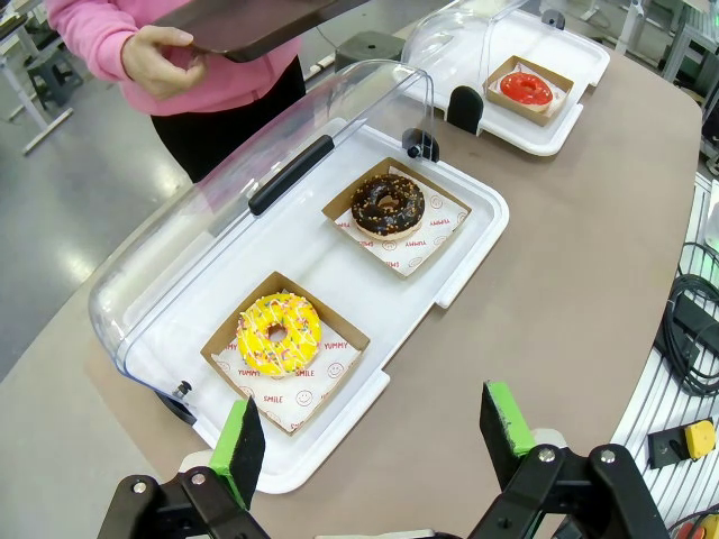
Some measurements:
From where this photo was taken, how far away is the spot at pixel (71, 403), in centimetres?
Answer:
about 126 centimetres
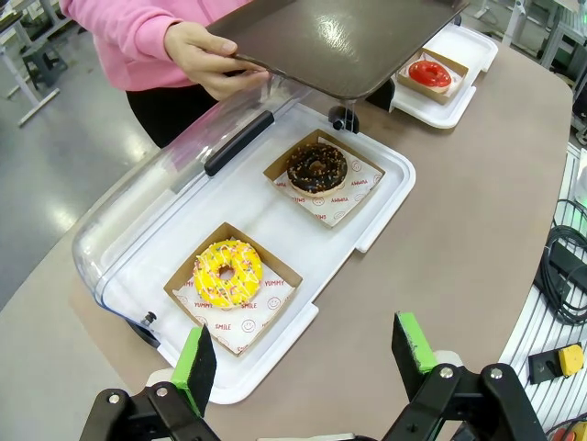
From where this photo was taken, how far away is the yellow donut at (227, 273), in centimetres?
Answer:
about 44 centimetres
